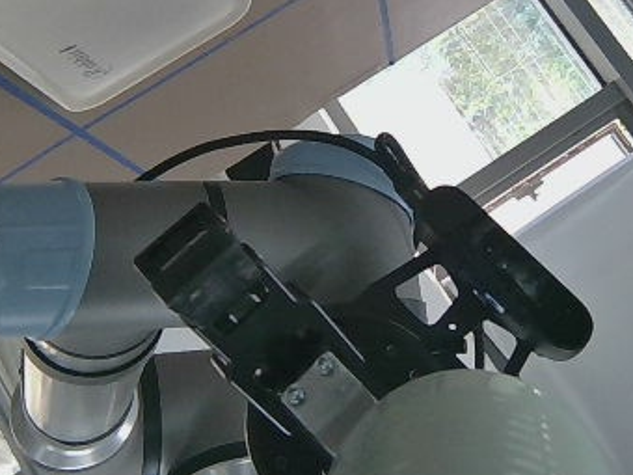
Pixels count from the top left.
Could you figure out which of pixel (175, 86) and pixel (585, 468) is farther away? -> Pixel (175, 86)
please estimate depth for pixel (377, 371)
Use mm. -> 316mm
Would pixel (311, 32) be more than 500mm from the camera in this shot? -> Yes
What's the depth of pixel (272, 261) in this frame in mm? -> 433mm
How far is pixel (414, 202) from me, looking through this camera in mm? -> 379mm
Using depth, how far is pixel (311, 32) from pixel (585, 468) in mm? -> 963mm
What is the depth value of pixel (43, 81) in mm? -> 862mm
